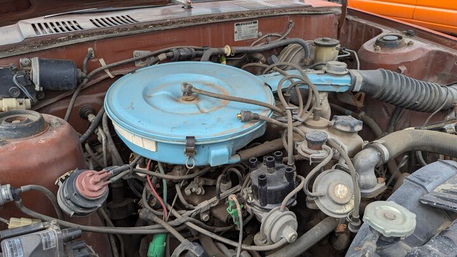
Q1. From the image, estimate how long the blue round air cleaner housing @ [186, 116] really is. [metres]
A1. Around 0.282m, longest side.

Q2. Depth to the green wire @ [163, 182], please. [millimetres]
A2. Looks like 912mm.

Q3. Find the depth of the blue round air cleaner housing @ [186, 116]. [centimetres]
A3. The blue round air cleaner housing @ [186, 116] sits about 86.2cm away.

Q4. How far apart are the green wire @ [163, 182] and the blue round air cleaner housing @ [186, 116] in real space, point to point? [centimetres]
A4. 13.6cm

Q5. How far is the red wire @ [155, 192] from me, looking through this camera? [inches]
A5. Roughly 36.1in from the viewpoint.

